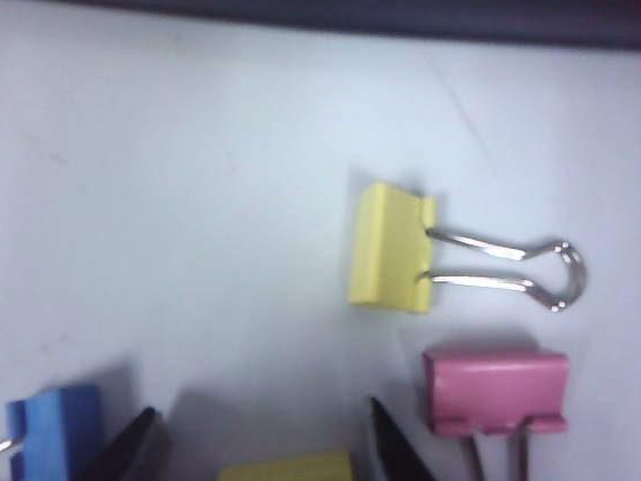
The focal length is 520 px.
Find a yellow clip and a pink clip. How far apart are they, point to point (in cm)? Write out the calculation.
Yellow clip: pixel (392, 256), depth ≈ 9.9 cm
Pink clip: pixel (494, 391), depth ≈ 9.3 cm
Gap across the image ≈ 2.9 cm
Depth gap = 9.9 - 9.3 = 0.6 cm
Total distance = √(gap across the image² + depth gap²) = √(2.9² + 0.6²) = 3.0 cm
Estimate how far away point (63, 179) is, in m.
0.112
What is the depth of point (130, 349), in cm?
10.3
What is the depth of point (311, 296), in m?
0.105
